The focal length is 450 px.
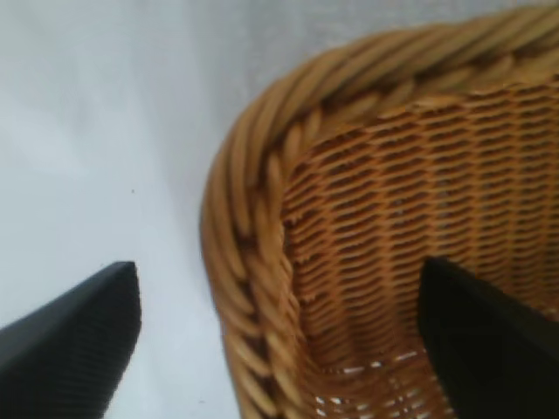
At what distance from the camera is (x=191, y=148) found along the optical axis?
182 mm

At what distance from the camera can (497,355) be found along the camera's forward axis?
0.281 ft

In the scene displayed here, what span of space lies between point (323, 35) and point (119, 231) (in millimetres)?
115

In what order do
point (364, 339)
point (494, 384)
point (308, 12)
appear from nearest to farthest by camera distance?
point (494, 384)
point (308, 12)
point (364, 339)

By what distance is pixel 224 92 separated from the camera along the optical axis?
179 mm

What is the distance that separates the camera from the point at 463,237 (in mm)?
219

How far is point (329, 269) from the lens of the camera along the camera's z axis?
20.3cm

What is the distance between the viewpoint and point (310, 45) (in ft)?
0.607

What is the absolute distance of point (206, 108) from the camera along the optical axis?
17.9 cm

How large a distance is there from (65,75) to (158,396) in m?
0.147

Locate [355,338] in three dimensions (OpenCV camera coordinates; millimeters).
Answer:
(34, 68, 220)

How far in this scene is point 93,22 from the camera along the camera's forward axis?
158mm

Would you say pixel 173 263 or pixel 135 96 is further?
pixel 173 263

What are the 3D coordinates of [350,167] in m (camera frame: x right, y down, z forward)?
(0.027, -0.013, 0.188)

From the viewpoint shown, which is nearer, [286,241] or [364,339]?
[286,241]

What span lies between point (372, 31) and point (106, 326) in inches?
6.05

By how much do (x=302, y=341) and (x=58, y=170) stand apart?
0.125 metres

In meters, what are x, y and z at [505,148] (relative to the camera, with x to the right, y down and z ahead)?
(0.102, -0.022, 0.210)

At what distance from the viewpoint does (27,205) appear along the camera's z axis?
0.553 feet

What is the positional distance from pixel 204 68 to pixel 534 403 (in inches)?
5.87

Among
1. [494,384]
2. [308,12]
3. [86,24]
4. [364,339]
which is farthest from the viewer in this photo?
[364,339]

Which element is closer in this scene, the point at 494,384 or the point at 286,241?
the point at 494,384

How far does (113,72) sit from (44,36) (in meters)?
0.024
